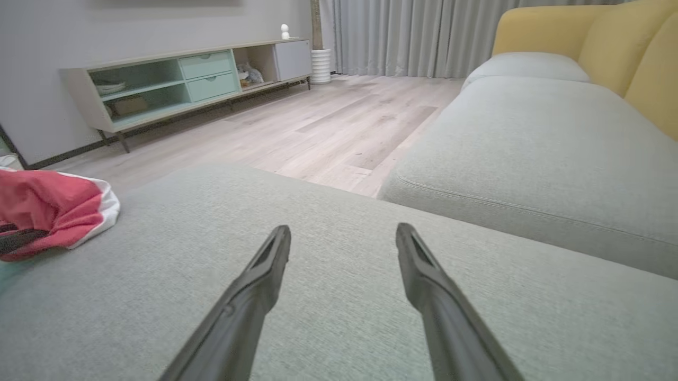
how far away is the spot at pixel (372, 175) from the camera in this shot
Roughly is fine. 47 in
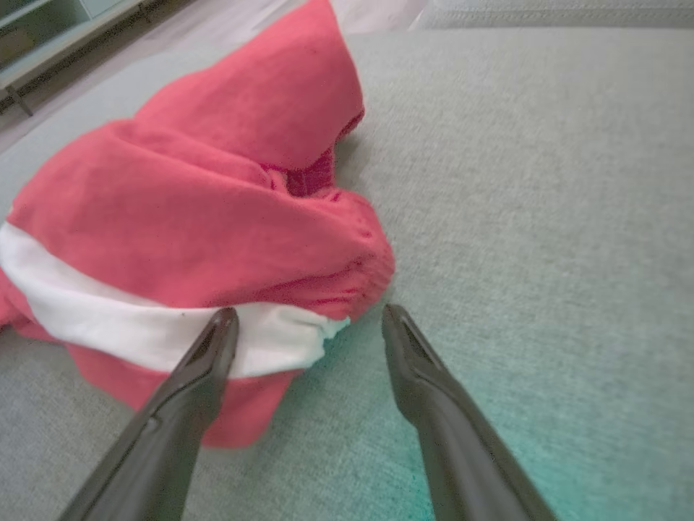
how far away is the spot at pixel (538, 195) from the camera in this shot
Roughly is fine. 6 in
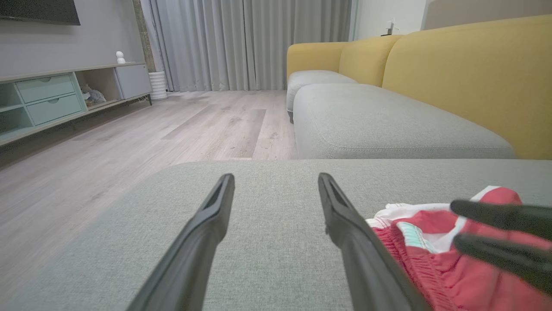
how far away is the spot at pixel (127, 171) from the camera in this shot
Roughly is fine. 45 in
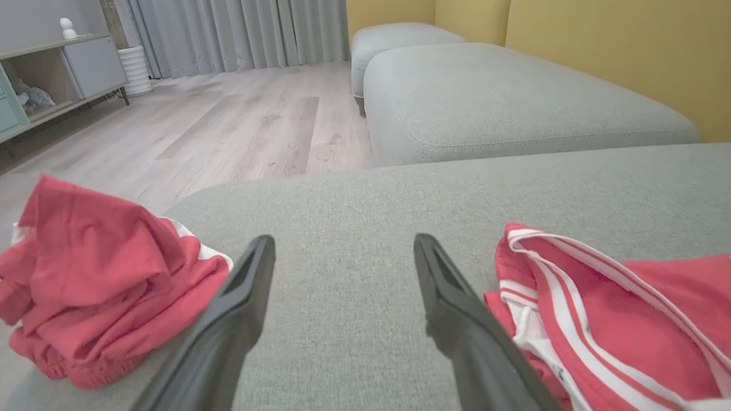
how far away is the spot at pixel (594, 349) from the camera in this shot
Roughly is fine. 7 in
